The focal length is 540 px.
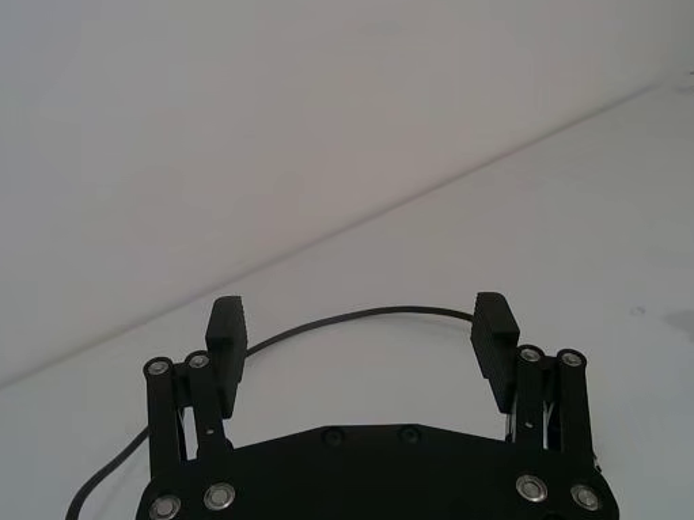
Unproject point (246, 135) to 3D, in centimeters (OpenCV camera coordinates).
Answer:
(-8.1, -10.1, 43.2)

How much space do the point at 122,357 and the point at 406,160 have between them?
0.315 meters

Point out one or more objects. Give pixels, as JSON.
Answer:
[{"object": "cable", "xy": [356, 317]}]

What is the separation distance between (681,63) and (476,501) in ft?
2.642

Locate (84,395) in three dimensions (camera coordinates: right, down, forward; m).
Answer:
(-0.192, 0.100, 0.387)

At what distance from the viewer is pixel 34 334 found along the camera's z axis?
394mm

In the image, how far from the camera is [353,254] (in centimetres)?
47.4

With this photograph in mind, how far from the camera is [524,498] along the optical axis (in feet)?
0.324

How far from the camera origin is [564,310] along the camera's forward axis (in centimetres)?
35.9

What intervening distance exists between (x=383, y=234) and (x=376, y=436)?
387 mm

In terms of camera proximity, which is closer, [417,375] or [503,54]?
[417,375]

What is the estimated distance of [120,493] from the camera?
12.08 inches

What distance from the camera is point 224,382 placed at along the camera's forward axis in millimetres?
146

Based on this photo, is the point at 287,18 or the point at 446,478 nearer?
the point at 446,478

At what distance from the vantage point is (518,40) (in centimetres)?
55.4

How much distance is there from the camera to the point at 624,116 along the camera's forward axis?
631mm

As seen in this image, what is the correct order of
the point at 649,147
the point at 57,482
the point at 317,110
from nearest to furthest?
the point at 57,482, the point at 317,110, the point at 649,147

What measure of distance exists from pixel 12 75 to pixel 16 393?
228 mm
